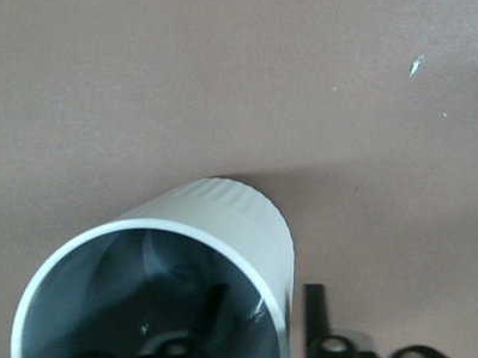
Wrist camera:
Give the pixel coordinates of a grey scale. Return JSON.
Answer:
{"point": null}
